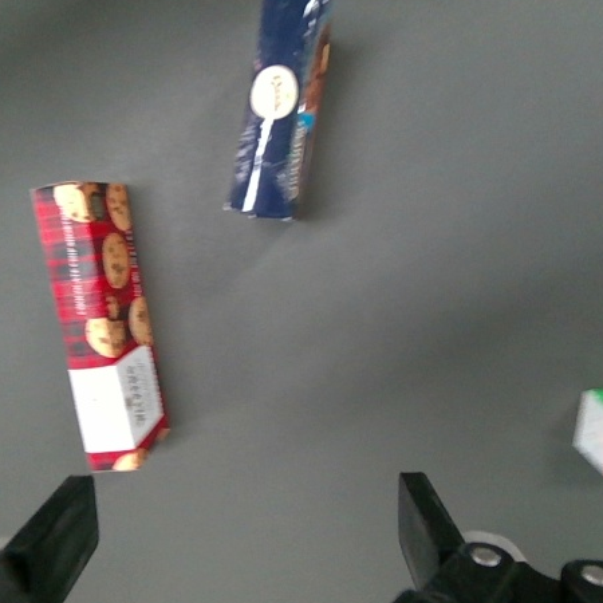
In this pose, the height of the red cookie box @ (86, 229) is 78 millimetres.
